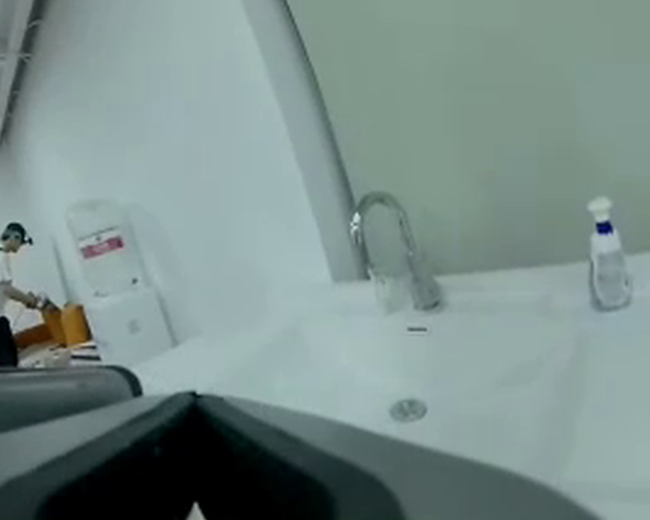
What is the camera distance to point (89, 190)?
1.735 meters

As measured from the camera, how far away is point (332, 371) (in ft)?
2.761

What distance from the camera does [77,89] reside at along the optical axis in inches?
59.23

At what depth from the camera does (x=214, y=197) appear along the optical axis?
114.1cm

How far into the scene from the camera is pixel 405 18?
0.782 m

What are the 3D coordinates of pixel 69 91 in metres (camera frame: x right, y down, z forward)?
(-1.340, -0.918, 1.560)

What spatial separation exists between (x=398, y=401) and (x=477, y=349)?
172mm

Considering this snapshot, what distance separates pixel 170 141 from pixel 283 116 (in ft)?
1.742

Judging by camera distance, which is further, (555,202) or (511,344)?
(555,202)

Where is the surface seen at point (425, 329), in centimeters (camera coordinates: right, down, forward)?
(19.3, 13.2, 73.1)

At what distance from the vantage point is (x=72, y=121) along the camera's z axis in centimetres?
163.6

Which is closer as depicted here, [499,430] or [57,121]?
[499,430]

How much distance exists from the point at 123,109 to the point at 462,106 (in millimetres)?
1266

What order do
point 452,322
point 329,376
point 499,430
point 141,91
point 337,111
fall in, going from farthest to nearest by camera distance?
point 141,91
point 337,111
point 329,376
point 452,322
point 499,430

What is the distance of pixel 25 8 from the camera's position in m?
1.438

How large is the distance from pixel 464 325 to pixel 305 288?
44.9cm

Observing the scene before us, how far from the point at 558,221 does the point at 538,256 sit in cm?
8.5

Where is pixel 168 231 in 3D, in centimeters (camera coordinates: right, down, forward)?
(-61.7, -10.7, 138.0)

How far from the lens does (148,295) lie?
5.044ft

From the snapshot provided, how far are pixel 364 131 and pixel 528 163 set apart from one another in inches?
15.58

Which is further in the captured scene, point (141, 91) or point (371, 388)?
point (141, 91)

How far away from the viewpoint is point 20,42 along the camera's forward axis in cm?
172.7

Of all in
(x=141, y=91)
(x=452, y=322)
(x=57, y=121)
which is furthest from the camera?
(x=57, y=121)
